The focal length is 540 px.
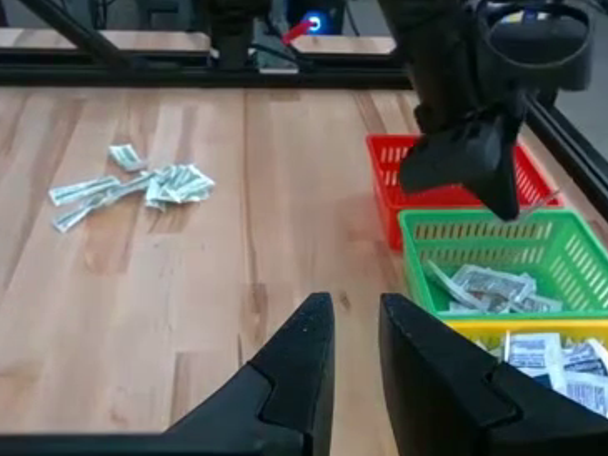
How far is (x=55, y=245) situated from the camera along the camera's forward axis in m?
0.46

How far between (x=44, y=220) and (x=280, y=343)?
18.12 inches

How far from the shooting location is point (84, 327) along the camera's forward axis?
1.291 feet

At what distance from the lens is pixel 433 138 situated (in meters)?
0.32

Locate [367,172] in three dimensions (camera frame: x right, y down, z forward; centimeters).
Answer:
(6.7, -5.9, 57.0)

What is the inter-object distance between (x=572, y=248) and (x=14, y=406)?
0.42 m

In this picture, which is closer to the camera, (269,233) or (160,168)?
(269,233)

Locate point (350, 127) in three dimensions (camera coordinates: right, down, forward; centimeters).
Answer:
(5.5, -11.9, 64.0)

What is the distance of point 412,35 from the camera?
32.5cm

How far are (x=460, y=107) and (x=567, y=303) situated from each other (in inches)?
7.83

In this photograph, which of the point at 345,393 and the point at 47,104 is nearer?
the point at 345,393

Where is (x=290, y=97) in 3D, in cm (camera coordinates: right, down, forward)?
(-1.6, -16.6, 69.0)

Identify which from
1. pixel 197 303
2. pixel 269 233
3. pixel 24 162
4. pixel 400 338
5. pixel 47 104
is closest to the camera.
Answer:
pixel 400 338

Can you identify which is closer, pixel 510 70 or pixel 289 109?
pixel 510 70

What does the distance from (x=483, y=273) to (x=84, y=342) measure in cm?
30.7

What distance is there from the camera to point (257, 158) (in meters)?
0.58

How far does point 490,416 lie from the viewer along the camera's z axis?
6.0cm

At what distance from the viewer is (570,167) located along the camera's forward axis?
588 mm

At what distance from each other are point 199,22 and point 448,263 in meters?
0.47

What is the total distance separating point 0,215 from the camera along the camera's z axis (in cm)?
48.4

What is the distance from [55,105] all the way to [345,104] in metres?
0.35

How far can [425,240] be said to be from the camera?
44.0cm

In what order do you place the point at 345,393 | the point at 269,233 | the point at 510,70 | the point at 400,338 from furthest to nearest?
the point at 269,233 → the point at 345,393 → the point at 510,70 → the point at 400,338
